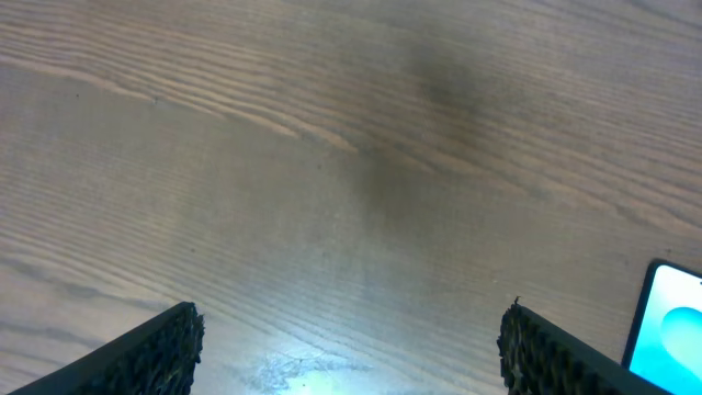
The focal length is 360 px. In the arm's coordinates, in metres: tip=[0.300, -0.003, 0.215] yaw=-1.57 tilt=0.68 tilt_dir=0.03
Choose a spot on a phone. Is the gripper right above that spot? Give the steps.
Phone: pixel (669, 330)
Where the gripper would land: (357, 292)
Error right in the picture ≈ 0.257 m
Error up in the picture ≈ -0.028 m
Picture right, in the arm's axes = (cos(yaw), sin(yaw)) = (cos(-1.57), sin(-1.57)) = (0.001, -1.000)
Picture up, in the arm's axes = (-sin(yaw), cos(yaw)) = (1.000, 0.001)
Move = error right × picture right + error up × picture up = 0.257 × (0.001, -1.000) + (-0.028) × (1.000, 0.001) = (-0.028, -0.257) m
Target = tip + move = (0.300, -0.003) + (-0.028, -0.257) = (0.272, -0.260) m
Length of the move = √((-0.028)² + (-0.257)²) = 0.259 m
Lined up (within 0.02 m)? 0.259 ≥ 0.02, so no
